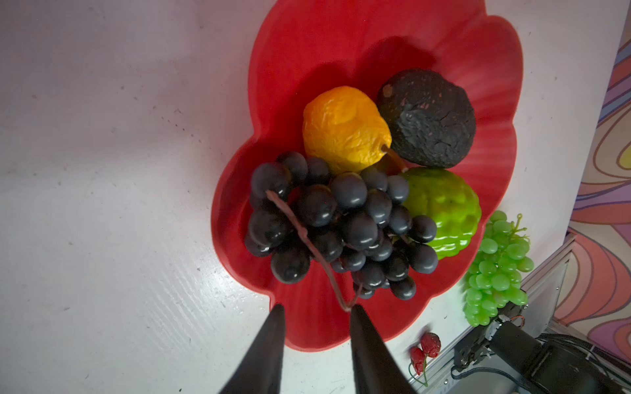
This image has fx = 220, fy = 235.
If a scanner read this picture from top to bottom, which of the bumpy lime-green fruit at x=443, y=199 or the avocado would get scanned first? -> The avocado.
Which side of the image, right or left, is farther from the avocado? -> Left.
If the items were numbered upward starting from the bottom of the picture, which of the avocado or the bumpy lime-green fruit at x=443, y=199 gets the smaller number? -> The bumpy lime-green fruit.
